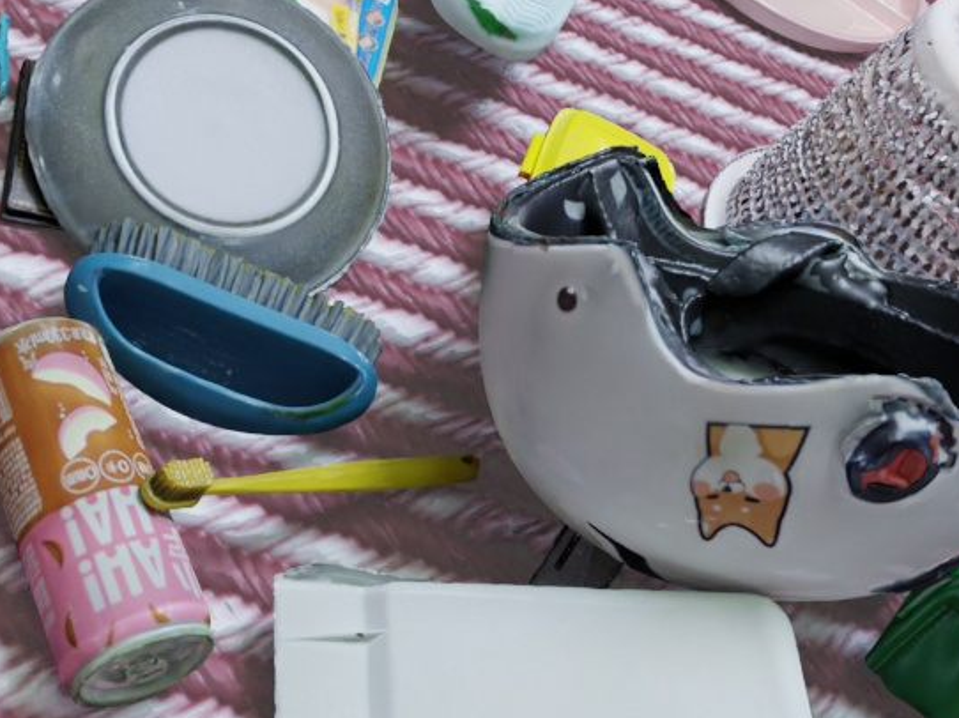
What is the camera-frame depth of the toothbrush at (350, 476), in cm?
68.2
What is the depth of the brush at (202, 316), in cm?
71.1
